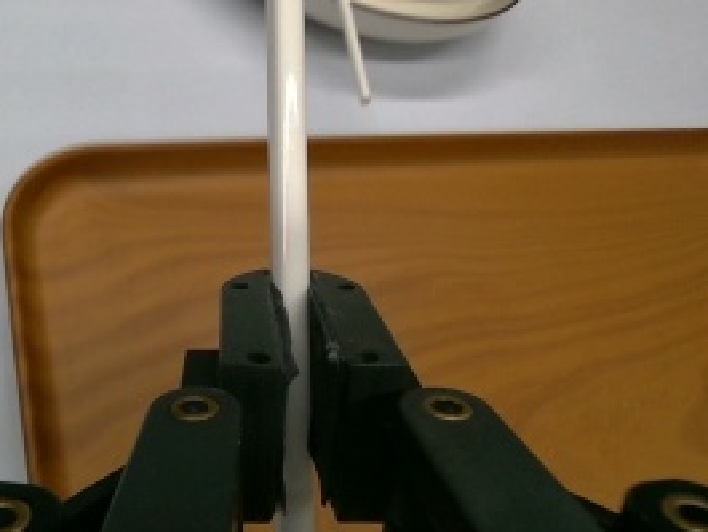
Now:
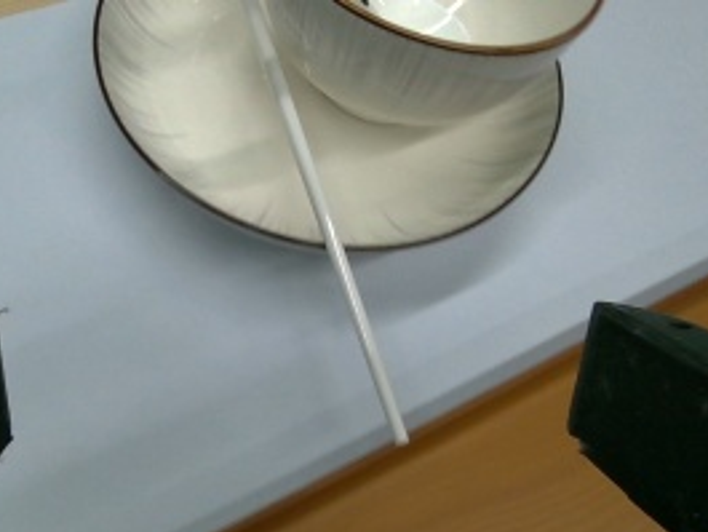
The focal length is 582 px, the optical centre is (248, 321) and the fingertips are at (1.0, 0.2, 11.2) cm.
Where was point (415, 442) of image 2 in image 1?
[387, 148]
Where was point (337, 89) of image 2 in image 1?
out of view
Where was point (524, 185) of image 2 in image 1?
[494, 14]
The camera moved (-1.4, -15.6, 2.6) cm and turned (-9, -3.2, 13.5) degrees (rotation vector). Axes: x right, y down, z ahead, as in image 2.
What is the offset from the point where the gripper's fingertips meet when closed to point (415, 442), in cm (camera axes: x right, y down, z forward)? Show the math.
Same point in image 1: (387, 148)
Lens distortion: small
Corrected for the turn = (387, 148) rotated by (9, 3.2, -13.5) degrees = (373, 5)
Parallax in y = 5 - 442 = -437 px
Pixels from centre = 5 - 321 = -316 px
Depth = (focal length * move down - pixels from centre * move ahead) / parallax = (582 * (-15.6) - (-316) * 2.6) / (-437) = (-9079.2 - (-821.6)) / (-437) = -8257.6 / (-437) = 18.9 cm
Right of the camera = (x - centre x) * depth / focal length = (415 - 248) * 18.9 / 582 = 5.4 cm
Down from the camera = (y - centre y) * depth / focal length = (442 - 321) * 18.9 / 582 = 3.9 cm
From the fingertips = (right, down, depth) - fingertips = (5.4, 3.9, 18.9) - (1.0, 0.2, 11.2) = (4.4, 3.7, 7.7) cm
Would closing now pinch that exact spot? no
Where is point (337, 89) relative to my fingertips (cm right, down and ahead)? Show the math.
Same point in image 1: out of view, so can't triangulate
Estimated depth: about 20.1 cm
Right of the camera = (x - centre x) * depth / focal length = (337 - 248) * 20.1 / 582 = 3.1 cm
Down from the camera = (y - centre y) * depth / focal length = (89 - 321) * 20.1 / 582 = -8.0 cm
From the fingertips = (right, down, depth) - fingertips = (3.1, -8.0, 20.1) - (1.0, 0.2, 11.2) = (2.1, -8.2, 8.9) cm
Would closing now pinch that exact spot? no
